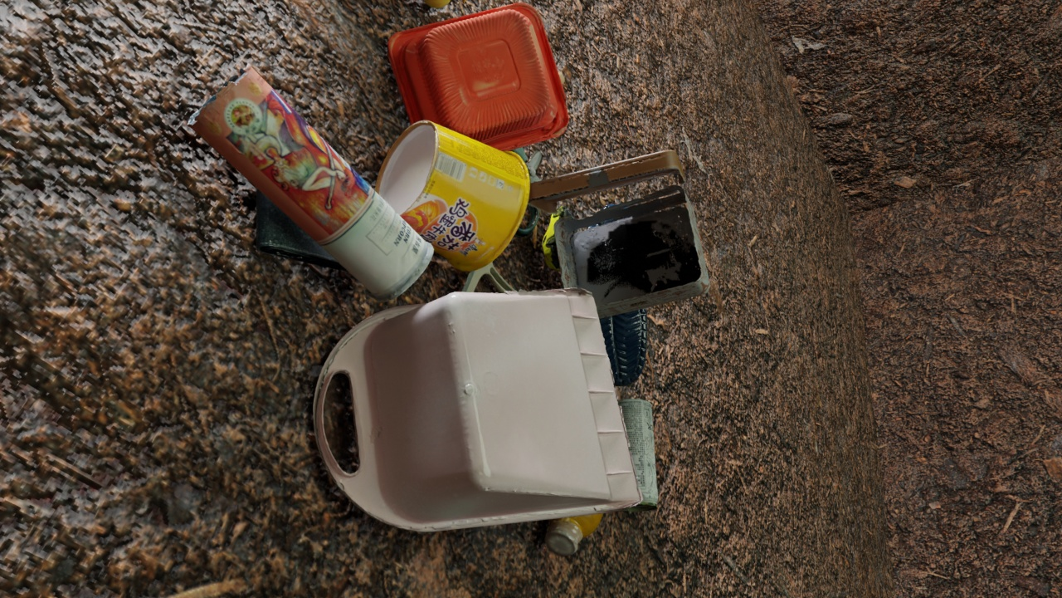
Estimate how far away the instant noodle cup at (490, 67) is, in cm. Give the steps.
Opposite edges: (404, 102), (556, 64)
Physical size across the line of sight ≈ 17.6 cm
Apparent size = √((556 − 404)² + (102 − 64)²) = 157 px
Focal length ≈ 760 px
Distance from the camera = focal length × physical size ÷ apparent size = 760 × 17.6 ÷ 157 = 85.2 cm
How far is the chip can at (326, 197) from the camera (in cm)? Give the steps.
Opposite edges: (217, 93), (411, 286)
Physical size across the line of sight ≈ 23.0 cm
Apparent size = √((411 − 217)² + (286 − 93)²) = 274 px
Distance from the camera = focal length × physical size ÷ apparent size = 760 × 23.0 ÷ 274 = 63.8 cm
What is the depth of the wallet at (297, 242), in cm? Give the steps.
Opposite edges: (257, 192), (342, 269)
Physical size across the line of sight ≈ 10.4 cm
Apparent size = √((342 − 257)² + (269 − 192)²) = 115 px
Distance from the camera = focal length × physical size ÷ apparent size = 760 × 10.4 ÷ 115 = 68.7 cm
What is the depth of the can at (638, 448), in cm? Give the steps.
Opposite edges: (635, 399), (645, 510)
Physical size across the line of sight ≈ 15.3 cm
Apparent size = √((645 − 635)² + (510 − 399)²) = 111 px
Distance from the camera = focal length × physical size ÷ apparent size = 760 × 15.3 ÷ 111 = 104.8 cm
